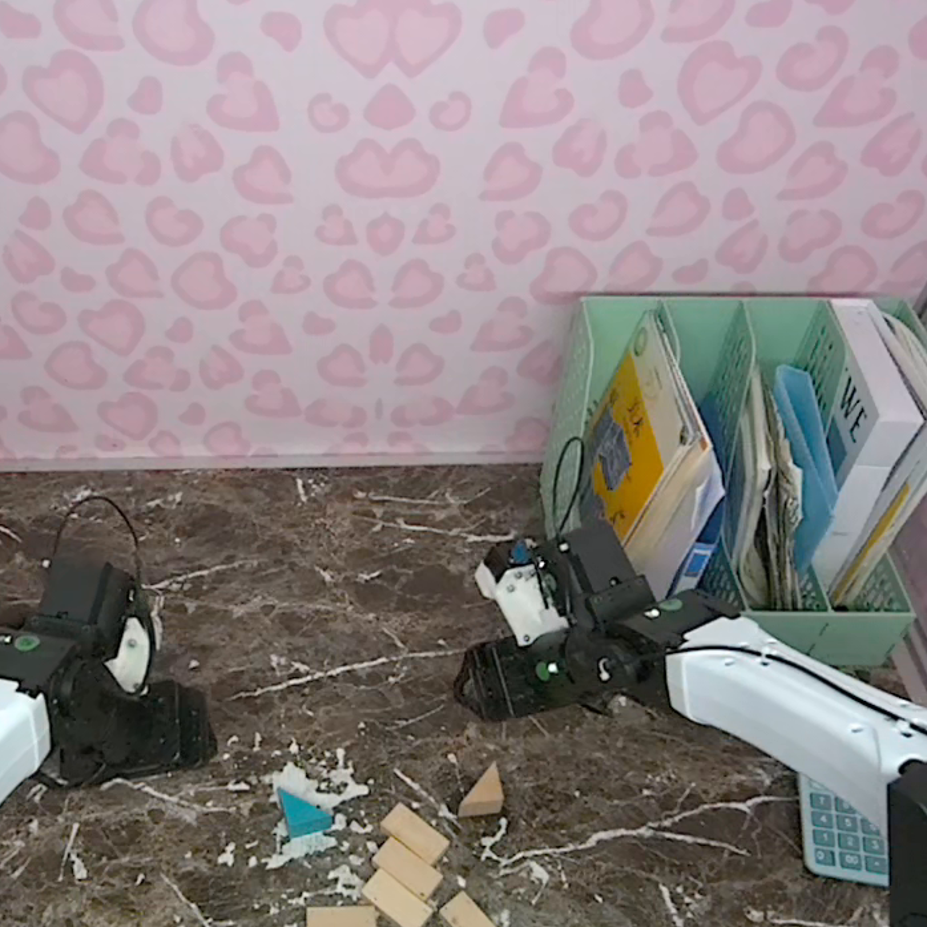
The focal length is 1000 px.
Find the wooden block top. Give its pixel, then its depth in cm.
(403, 825), 92.2 cm
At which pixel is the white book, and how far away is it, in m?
(906, 426), 0.903 m
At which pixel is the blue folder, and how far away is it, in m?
(802, 418), 0.922 m
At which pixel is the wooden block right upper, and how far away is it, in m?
(460, 911), 0.873 m
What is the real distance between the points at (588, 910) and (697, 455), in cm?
41.7
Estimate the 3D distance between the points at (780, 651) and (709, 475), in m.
0.297
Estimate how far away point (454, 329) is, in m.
1.130
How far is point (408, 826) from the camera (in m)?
0.921
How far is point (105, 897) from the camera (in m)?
0.894
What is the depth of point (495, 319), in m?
1.121
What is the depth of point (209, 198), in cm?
100.7
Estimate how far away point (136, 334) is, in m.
1.131
